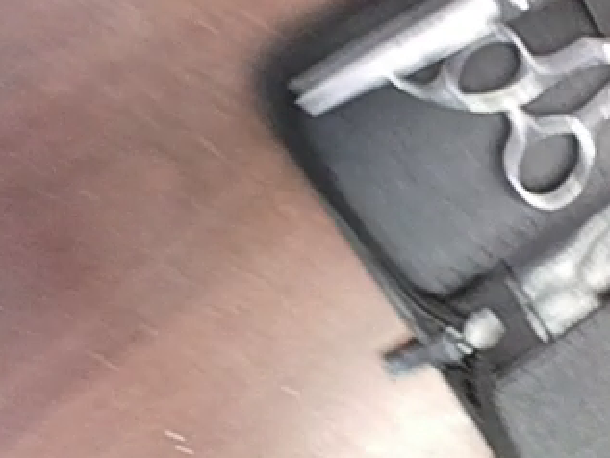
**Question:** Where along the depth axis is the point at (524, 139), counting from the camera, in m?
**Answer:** Approximately 0.183 m.

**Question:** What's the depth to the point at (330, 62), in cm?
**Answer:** Approximately 18.7 cm.

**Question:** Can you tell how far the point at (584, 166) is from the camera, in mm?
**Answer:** Approximately 183 mm.

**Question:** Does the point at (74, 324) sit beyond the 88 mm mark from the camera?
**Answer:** Yep.

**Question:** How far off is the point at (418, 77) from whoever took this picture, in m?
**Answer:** Approximately 0.183 m.

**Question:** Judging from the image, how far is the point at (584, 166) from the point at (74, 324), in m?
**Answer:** Approximately 0.174 m.

